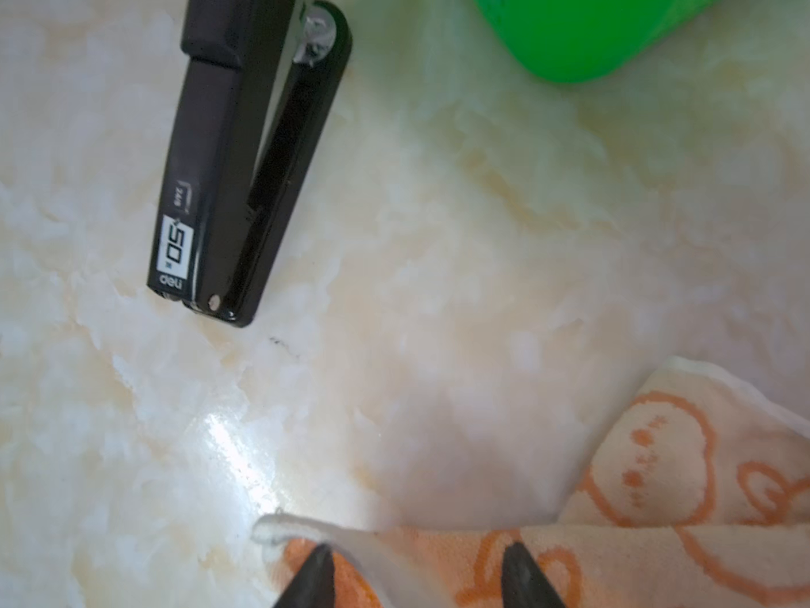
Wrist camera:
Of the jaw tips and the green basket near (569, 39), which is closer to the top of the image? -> The green basket near (569, 39) is nearer the top of the image than the jaw tips.
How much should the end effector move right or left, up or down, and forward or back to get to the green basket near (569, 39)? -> Move the gripper 6.2 cm to the right, 12.0 cm up and 12.1 cm forward.
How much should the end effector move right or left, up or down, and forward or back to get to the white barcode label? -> Move the gripper 8.9 cm to the left, 5.3 cm up and 8.4 cm forward.
